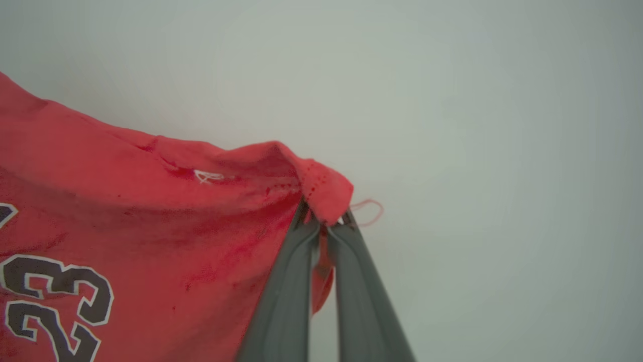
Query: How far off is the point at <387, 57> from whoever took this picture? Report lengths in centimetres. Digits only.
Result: 31.6
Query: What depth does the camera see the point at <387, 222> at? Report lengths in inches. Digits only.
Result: 14.4
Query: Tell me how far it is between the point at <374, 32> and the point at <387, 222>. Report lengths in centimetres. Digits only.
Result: 25.9
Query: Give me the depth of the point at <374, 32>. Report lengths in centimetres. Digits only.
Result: 31.0
